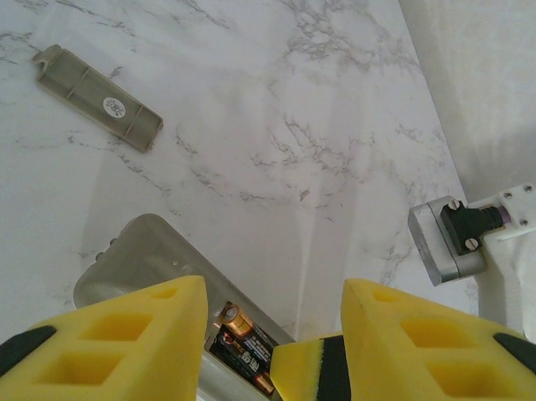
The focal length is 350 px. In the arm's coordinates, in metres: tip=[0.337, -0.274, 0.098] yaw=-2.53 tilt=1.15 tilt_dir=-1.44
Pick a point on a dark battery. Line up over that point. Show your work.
Dark battery: pixel (236, 321)
Where the gripper would land: (135, 311)
Offset right in the image: about 0.040 m
Offset up in the image: about -0.002 m
Image right, in the arm's axes = (cos(yaw), sin(yaw)) = (cos(-2.53), sin(-2.53)) = (-0.819, -0.574)
Image up, in the arm's axes = (-sin(yaw), cos(yaw)) = (0.574, -0.819)
Move = offset right * image right + offset up * image up = 0.040 * (-0.819, -0.574) + (-0.002) * (0.574, -0.819) = (-0.034, -0.021) m
New position = tip + move = (0.337, -0.274) + (-0.034, -0.021) = (0.303, -0.295) m
Distance to move = sqrt((-0.034)^2 + (-0.021)^2) = 0.040 m
Already lined up (within 0.02 m)? 0.040 >= 0.02, so no
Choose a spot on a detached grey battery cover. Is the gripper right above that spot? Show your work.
Detached grey battery cover: pixel (65, 76)
Where the gripper would land: (135, 311)
Offset right in the image: about -0.052 m
Offset up in the image: about 0.098 m
Image right, in the arm's axes = (cos(yaw), sin(yaw)) = (cos(-2.53), sin(-2.53)) = (-0.819, -0.574)
Image up, in the arm's axes = (-sin(yaw), cos(yaw)) = (0.574, -0.819)
Move = offset right * image right + offset up * image up = -0.052 * (-0.819, -0.574) + 0.098 * (0.574, -0.819) = (0.099, -0.050) m
New position = tip + move = (0.337, -0.274) + (0.099, -0.050) = (0.436, -0.324) m
Distance to move = sqrt(0.099^2 + (-0.050)^2) = 0.111 m
Lined up (within 0.02 m)? 0.111 >= 0.02, so no
